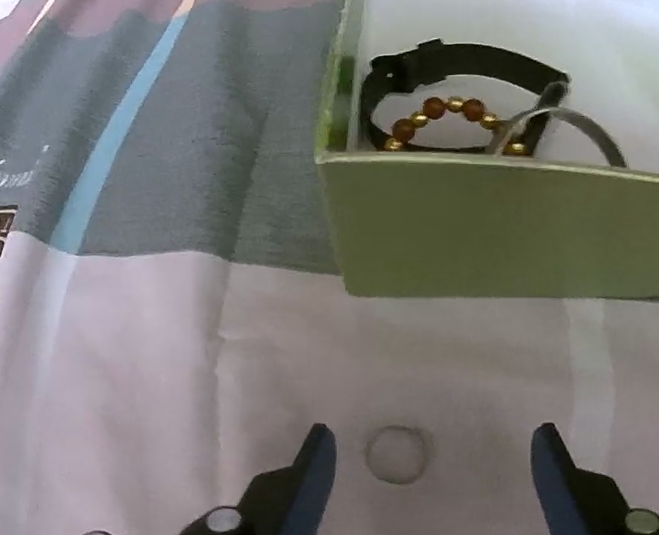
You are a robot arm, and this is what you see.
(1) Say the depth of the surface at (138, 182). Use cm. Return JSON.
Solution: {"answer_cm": 18.1}
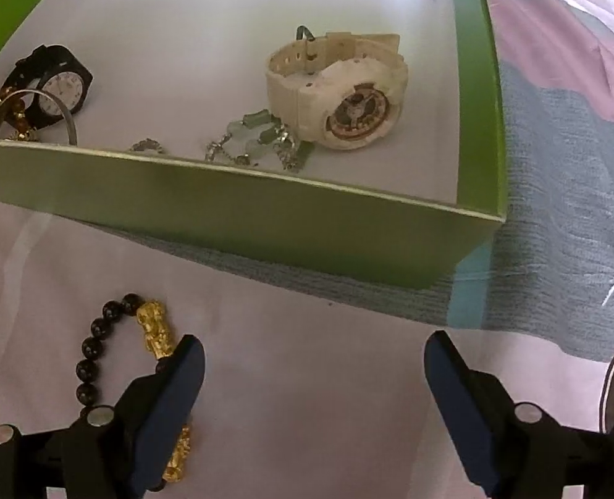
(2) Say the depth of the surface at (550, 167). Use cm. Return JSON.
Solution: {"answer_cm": 16.4}
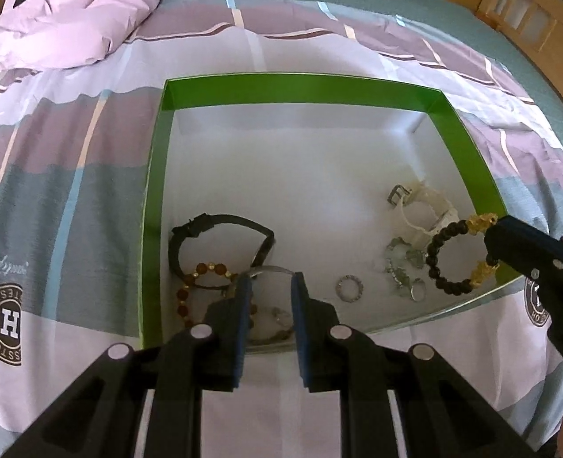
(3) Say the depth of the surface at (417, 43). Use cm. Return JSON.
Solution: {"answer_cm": 41.8}
